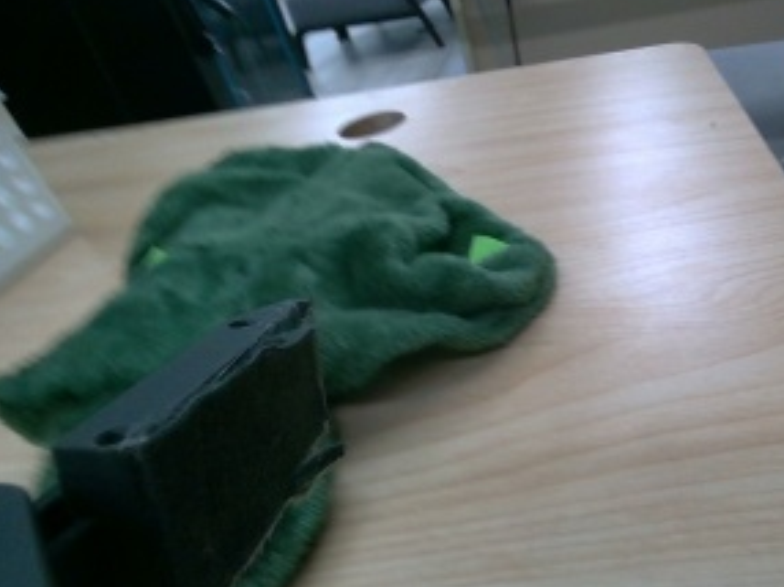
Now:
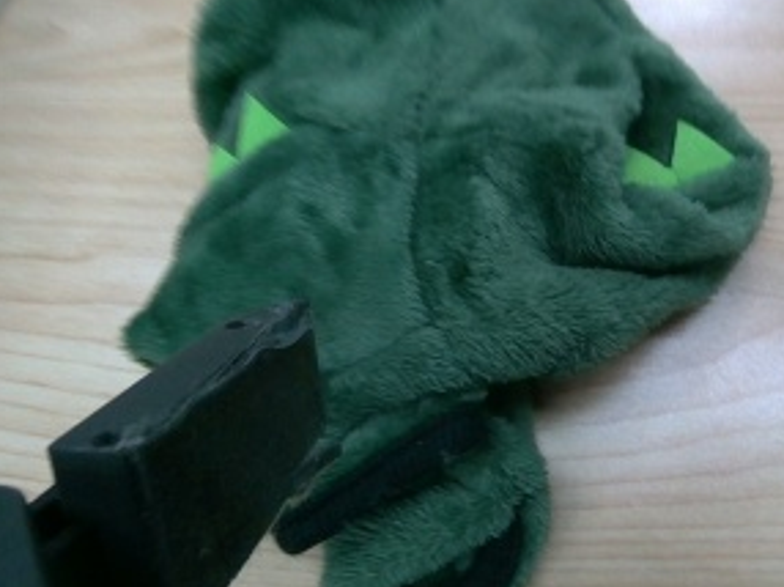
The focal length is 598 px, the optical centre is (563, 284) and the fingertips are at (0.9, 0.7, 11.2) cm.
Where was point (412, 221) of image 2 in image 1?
[246, 295]
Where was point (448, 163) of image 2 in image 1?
[280, 258]
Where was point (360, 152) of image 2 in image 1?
[218, 260]
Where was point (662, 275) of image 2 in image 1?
[439, 312]
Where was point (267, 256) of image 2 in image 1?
[129, 322]
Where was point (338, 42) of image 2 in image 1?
[228, 215]
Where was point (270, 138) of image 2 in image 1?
[157, 262]
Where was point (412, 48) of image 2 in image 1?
[276, 209]
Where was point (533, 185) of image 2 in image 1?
[341, 265]
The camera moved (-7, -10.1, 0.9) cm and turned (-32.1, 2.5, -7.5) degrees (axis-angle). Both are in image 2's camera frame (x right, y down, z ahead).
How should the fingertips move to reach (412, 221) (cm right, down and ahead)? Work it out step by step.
Same point in image 1: (246, 295)
Lens distortion: small
Corrected for the turn = (246, 295) rotated by (32.1, -2.5, 7.5) degrees = (172, -139)
Parallax in y = -139 - 221 = -360 px
Pixels from centre = -139 - 284 = -423 px
Depth = (focal length · move down - pixels from centre · move ahead) / parallax = (598 · (-10.1) - (-423) · 0.9) / (-360) = (-6039.8 - (-380.7)) / (-360) = -5659.1 / (-360) = 15.7 cm
Right of the camera = (x - centre x) · depth / focal length = (412 - 563) · 15.7 / 598 = -4.0 cm
Down from the camera = (y - centre y) · depth / focal length = (221 - 284) · 15.7 / 598 = -1.7 cm
Offset = (right, down, depth) - fingertips = (-4.0, -1.7, 15.7) - (0.9, 0.7, 11.2) = (-4.9, -2.4, 4.5) cm
Between the fingers? no
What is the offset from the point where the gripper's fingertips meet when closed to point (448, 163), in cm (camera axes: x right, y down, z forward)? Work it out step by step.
Same point in image 1: (280, 258)
Lens distortion: small
Corrected for the turn = (280, 258) rotated by (32.1, -2.5, 7.5) degrees = (207, -188)
Parallax in y = -188 - 163 = -351 px
Pixels from centre = -188 - 284 = -472 px
Depth = (focal length · move down - pixels from centre · move ahead) / parallax = (598 · (-10.1) - (-472) · 0.9) / (-351) = (-6039.8 - (-424.8)) / (-351) = -5615 / (-351) = 16.0 cm
Right of the camera = (x - centre x) · depth / focal length = (448 - 563) · 16.0 / 598 = -3.1 cm
Down from the camera = (y - centre y) · depth / focal length = (163 - 284) · 16.0 / 598 = -3.2 cm
Offset = (right, down, depth) - fingertips = (-3.1, -3.2, 16.0) - (0.9, 0.7, 11.2) = (-4.0, -3.9, 4.8) cm
Between the fingers? no
